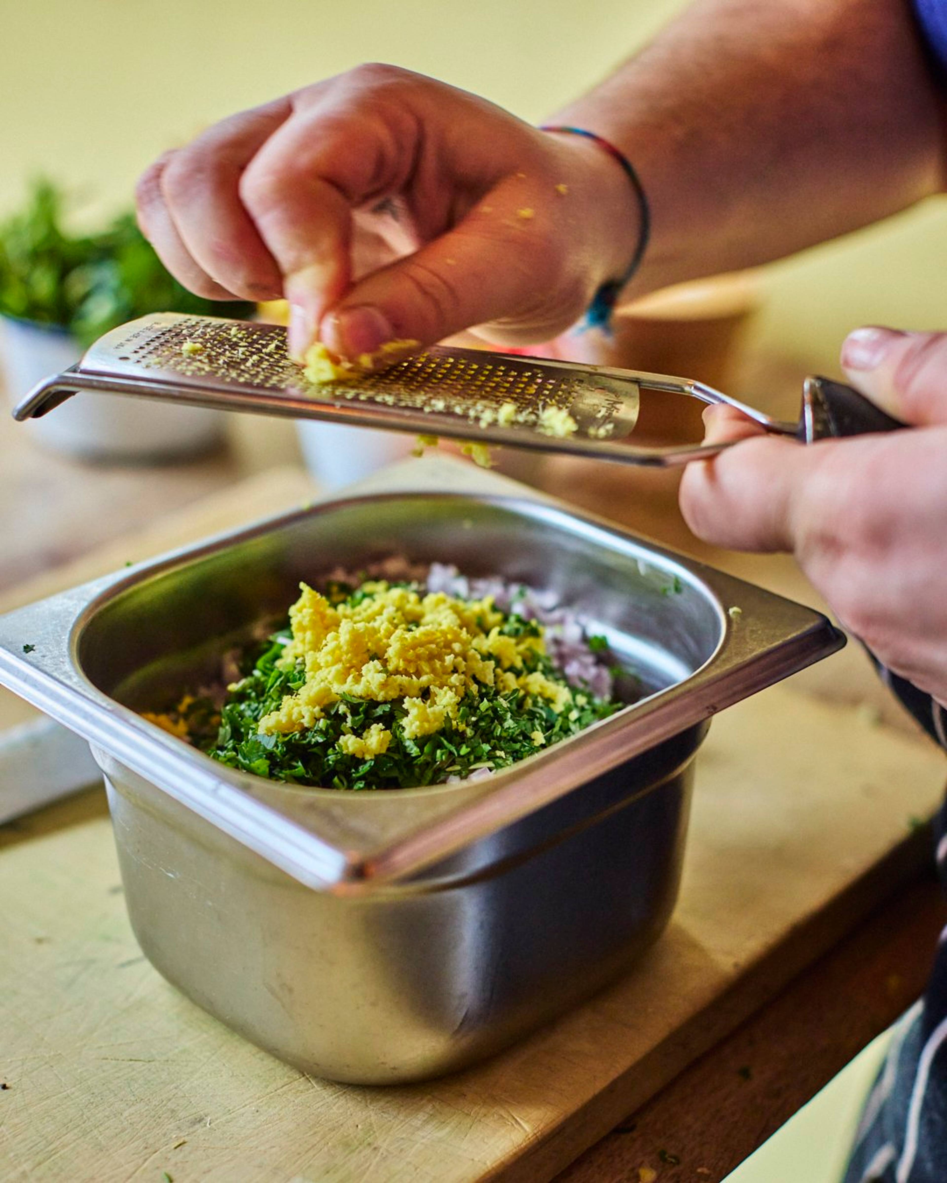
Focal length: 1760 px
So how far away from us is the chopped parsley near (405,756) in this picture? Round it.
46 cm
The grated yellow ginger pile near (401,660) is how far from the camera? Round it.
47 cm
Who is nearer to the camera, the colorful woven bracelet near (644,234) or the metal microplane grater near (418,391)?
the metal microplane grater
